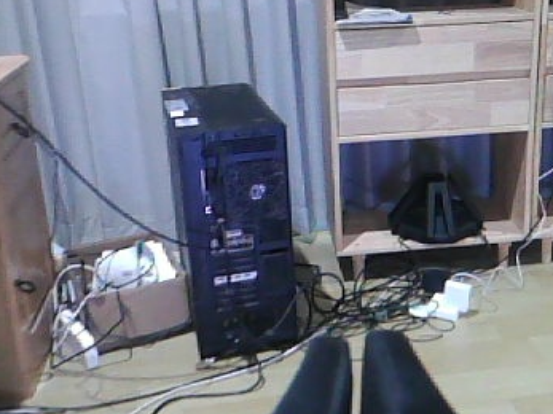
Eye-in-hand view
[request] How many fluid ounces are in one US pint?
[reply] 16 US fluid ounces
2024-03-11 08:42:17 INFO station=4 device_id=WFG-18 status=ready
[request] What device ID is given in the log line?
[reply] WFG-18
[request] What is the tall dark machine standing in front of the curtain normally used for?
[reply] Running programs and storing data
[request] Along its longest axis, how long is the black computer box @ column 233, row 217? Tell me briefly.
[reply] Roughly 0.74 meters.
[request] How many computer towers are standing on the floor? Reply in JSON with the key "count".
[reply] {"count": 1}
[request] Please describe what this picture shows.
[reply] A dark computer tower stands on a light floor in front of pale curtains, with tangled cables around it, a box of items to its left and a wooden shelf unit to its right.
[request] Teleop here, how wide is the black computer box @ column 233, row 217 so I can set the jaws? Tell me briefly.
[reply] Around 0.26 meters, I'd say.
